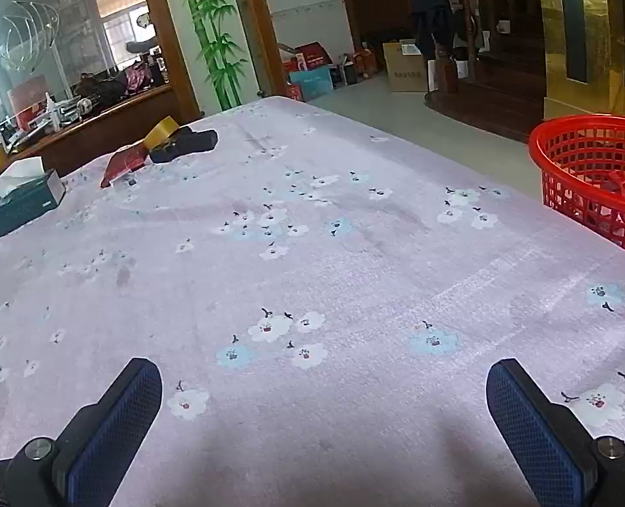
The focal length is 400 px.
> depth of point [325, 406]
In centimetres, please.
around 18.3 centimetres
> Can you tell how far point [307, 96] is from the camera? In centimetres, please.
around 404.9 centimetres
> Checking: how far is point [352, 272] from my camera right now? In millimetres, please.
around 265 millimetres
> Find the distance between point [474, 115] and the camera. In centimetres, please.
around 253.2 centimetres
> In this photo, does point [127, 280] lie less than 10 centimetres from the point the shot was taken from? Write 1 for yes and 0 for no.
0
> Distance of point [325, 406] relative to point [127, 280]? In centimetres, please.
around 23.0 centimetres
